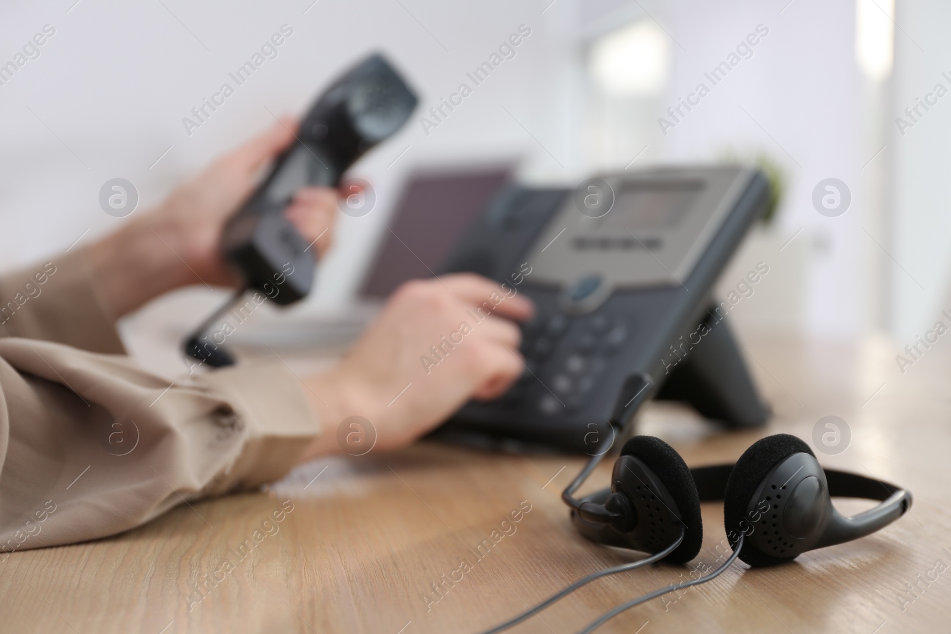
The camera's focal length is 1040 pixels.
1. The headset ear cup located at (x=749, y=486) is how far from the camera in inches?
18.3 inches
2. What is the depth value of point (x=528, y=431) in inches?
26.0 inches
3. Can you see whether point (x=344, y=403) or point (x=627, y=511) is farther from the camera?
Point (x=344, y=403)
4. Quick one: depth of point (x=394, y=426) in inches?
25.3 inches
